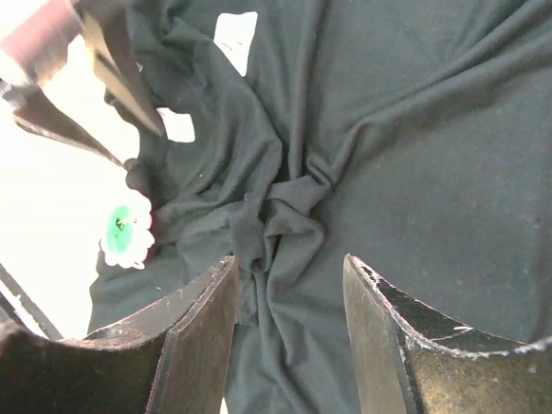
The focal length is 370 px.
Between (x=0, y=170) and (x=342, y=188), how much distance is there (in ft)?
1.392

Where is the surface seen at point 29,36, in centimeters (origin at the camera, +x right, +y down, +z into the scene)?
(-9.8, -6.8, 15.5)

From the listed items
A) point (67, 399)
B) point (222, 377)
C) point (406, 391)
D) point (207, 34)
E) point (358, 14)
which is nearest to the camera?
point (67, 399)

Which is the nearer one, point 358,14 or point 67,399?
point 67,399

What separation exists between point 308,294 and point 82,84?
32.0 cm

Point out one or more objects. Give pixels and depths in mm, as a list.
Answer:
- brooch [126,235]: 303 mm
- garment [437,128]: 249 mm

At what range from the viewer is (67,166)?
16.16 inches

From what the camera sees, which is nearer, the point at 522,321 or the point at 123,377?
the point at 123,377

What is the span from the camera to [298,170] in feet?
0.885

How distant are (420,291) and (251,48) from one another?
0.752ft

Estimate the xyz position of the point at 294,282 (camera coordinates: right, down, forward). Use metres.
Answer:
(0.015, 0.059, 0.289)

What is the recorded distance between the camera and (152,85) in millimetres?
343

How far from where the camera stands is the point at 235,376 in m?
0.313

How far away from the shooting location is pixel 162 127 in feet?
1.032

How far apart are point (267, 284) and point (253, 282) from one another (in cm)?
2.2

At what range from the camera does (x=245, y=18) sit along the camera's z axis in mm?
311

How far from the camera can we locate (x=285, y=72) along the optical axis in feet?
0.962

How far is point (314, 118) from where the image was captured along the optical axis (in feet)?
0.929
